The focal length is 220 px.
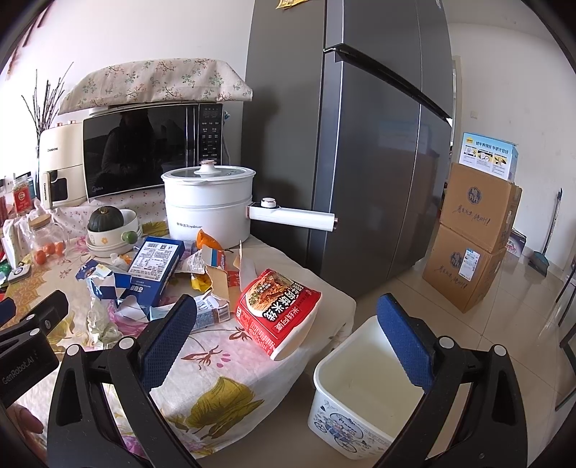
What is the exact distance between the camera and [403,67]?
1.573 feet

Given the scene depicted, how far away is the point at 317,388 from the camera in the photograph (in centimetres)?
26.3

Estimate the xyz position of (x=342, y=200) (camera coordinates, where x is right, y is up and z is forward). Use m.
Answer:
(0.136, 0.087, 0.544)

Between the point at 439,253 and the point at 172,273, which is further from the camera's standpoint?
the point at 439,253

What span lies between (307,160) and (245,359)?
49.7 centimetres

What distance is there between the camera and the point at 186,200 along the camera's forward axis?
1.417 feet

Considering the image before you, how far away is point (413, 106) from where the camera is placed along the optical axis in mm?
575

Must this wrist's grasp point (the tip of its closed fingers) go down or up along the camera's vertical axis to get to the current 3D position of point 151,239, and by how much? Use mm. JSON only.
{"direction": "up", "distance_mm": 28}

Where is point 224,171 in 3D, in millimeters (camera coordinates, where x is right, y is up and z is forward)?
(-159, 161, 530)

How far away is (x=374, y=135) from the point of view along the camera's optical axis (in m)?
0.521

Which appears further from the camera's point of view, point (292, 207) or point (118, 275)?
point (292, 207)

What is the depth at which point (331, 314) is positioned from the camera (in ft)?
1.142

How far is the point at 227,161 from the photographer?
706mm

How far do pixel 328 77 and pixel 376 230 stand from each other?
0.484 m

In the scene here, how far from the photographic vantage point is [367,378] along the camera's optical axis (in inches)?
17.71

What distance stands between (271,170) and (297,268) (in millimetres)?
412

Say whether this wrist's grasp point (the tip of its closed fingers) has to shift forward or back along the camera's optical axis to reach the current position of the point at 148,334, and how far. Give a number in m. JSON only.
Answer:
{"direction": "back", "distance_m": 0.060}

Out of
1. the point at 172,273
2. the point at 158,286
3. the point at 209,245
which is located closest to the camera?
the point at 158,286

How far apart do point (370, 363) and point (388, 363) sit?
0.151 ft

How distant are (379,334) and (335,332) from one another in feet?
0.477

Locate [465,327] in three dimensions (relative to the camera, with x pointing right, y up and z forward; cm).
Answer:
(74.3, -38.5, 64.9)

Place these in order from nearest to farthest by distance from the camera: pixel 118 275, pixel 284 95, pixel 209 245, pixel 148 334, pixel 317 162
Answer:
pixel 148 334 < pixel 118 275 < pixel 209 245 < pixel 317 162 < pixel 284 95

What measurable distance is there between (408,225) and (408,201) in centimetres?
11.7

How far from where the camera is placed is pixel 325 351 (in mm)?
353

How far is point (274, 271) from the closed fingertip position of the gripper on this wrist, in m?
0.175

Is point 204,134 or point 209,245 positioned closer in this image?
point 209,245

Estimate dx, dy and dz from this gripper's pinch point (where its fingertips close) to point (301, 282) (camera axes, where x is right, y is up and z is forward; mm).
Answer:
(26, -55, 297)
